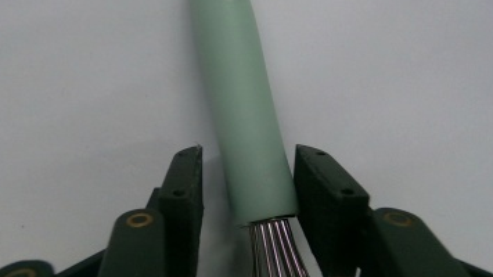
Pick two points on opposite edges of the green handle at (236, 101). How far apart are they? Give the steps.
Real size ~ 1.8 cm
Endpoints: (212, 107), (270, 95)
Apparent size = sqrt((270 - 212)**2 + (107 - 95)**2) = 59 px
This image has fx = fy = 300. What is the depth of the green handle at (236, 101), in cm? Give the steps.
Distance = focal length * real size / apparent size = 300 * 1.8 / 59 = 9.2 cm
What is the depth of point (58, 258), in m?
0.106
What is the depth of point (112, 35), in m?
0.125
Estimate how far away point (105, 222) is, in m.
0.109
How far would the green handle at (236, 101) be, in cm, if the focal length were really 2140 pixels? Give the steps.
Distance = focal length * real size / apparent size = 2140 * 1.8 / 59 = 65.3 cm
